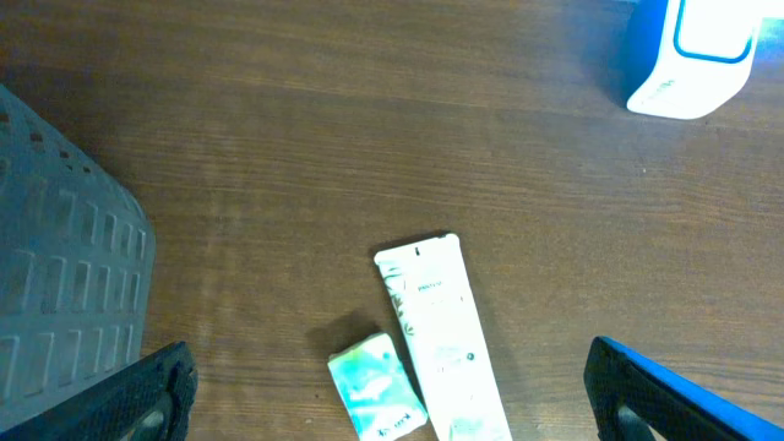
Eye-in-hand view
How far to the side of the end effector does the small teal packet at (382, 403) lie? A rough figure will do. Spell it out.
Left by eight millimetres
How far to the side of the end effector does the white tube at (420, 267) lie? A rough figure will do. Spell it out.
Right by twenty-two millimetres
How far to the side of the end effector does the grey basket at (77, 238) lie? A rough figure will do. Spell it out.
Left by one hundred seventy-two millimetres
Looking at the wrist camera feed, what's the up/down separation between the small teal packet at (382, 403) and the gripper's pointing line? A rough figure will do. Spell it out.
Down by one hundred eighty-five millimetres
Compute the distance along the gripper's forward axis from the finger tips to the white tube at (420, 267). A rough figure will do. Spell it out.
Two hundred thirteen millimetres
